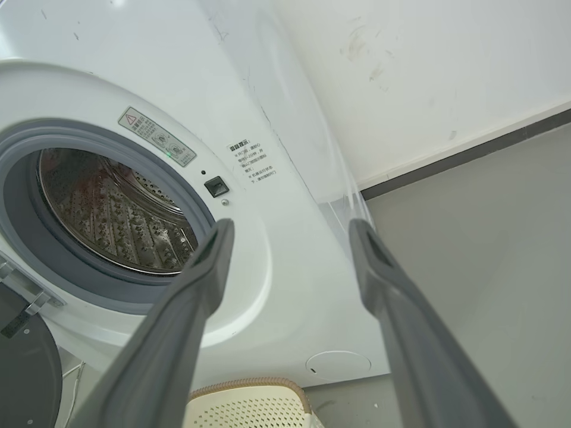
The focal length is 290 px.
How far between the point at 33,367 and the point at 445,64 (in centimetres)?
109.4

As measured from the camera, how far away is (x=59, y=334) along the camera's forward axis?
546 millimetres

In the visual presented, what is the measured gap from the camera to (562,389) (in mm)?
410

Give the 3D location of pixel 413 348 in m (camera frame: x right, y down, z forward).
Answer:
(0.029, 0.031, 0.066)

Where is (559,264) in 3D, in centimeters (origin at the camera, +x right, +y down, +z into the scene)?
(52.6, 9.8, 54.2)

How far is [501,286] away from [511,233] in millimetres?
148

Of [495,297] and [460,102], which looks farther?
[460,102]

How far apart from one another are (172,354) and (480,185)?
3.063ft

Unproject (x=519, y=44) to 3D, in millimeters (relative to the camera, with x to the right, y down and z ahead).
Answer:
(587, -427, 702)

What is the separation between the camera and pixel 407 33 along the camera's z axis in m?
0.720

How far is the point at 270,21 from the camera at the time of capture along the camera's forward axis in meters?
0.519

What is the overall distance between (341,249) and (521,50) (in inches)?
30.64

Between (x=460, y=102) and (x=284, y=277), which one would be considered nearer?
(x=284, y=277)

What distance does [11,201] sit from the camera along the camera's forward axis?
0.412 metres

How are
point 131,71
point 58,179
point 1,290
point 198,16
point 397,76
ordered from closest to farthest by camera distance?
1. point 198,16
2. point 131,71
3. point 1,290
4. point 58,179
5. point 397,76

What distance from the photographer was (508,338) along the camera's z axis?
499mm

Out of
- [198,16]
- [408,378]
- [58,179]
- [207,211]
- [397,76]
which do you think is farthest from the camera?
[397,76]

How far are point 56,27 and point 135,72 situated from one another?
7.5 cm

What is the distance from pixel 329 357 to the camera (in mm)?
511

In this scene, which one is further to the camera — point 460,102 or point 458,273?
point 460,102

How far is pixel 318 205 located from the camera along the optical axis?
332 millimetres

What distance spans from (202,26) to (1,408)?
632 mm

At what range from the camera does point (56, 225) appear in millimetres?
511
